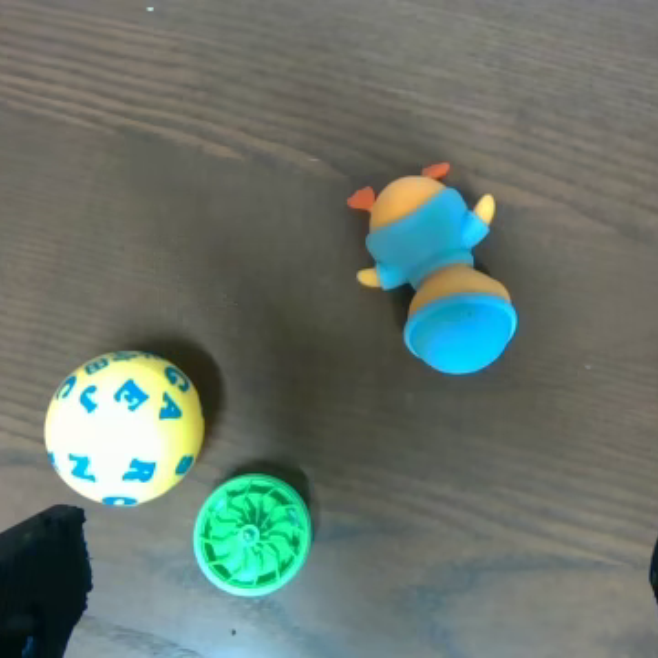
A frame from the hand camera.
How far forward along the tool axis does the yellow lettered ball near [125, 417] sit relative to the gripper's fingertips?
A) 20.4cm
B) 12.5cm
B) 12.5cm
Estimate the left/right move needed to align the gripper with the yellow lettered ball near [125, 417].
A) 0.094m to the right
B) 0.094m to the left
B) 0.094m to the left
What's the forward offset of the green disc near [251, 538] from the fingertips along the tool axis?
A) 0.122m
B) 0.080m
A) 0.122m
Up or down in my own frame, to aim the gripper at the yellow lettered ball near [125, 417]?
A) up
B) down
B) down
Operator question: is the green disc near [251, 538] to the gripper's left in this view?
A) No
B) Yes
B) Yes
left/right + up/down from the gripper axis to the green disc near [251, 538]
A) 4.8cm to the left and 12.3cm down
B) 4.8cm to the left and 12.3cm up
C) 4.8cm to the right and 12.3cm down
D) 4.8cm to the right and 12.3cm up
A) 4.8cm to the left and 12.3cm down
